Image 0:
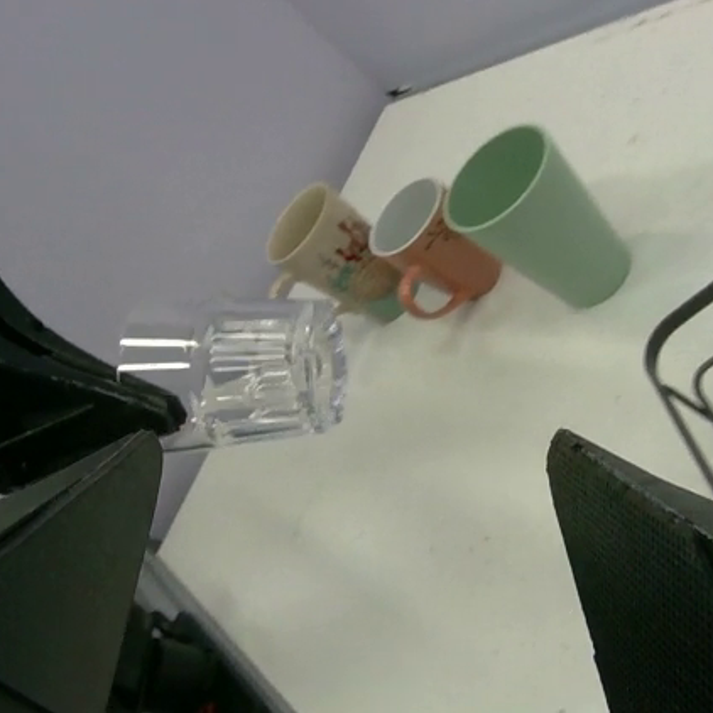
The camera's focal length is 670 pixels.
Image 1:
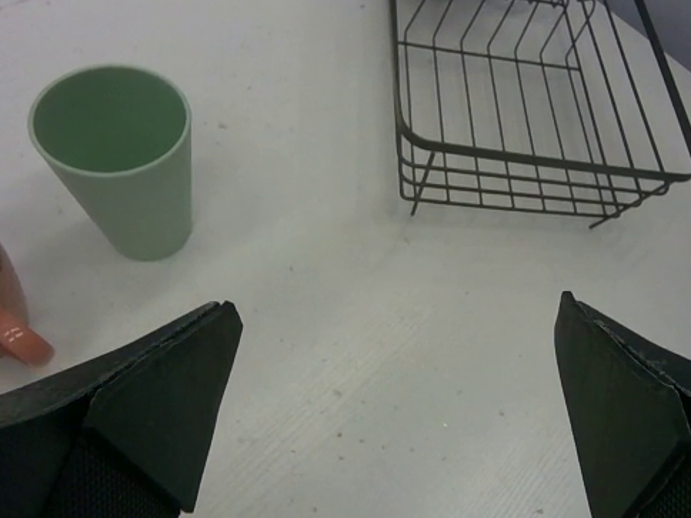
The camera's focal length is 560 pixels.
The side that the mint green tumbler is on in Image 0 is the right.
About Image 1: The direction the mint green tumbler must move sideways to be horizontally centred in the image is right.
